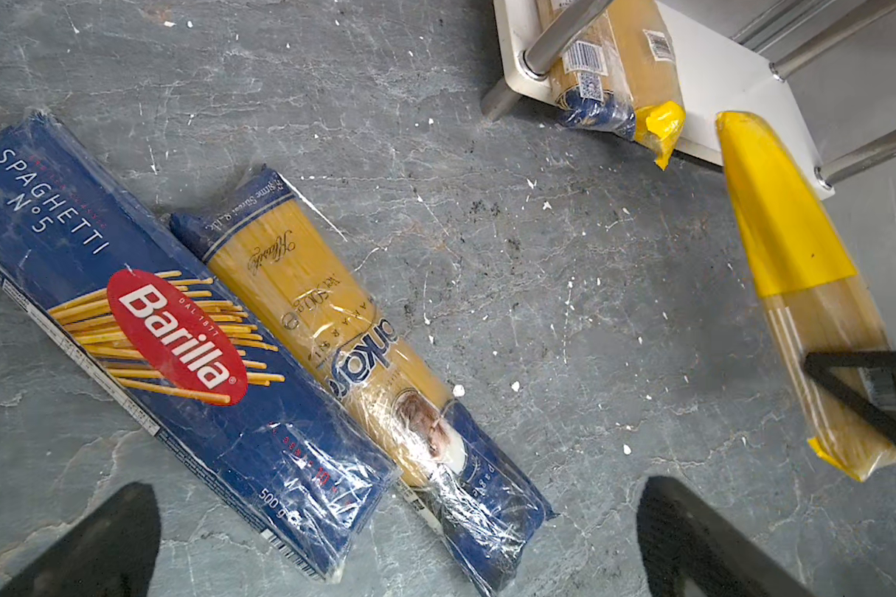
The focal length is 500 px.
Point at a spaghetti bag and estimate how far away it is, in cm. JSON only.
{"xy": [473, 495], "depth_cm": 28.8}
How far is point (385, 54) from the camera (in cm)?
44.4
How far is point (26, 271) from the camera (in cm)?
23.0
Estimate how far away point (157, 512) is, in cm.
9.8
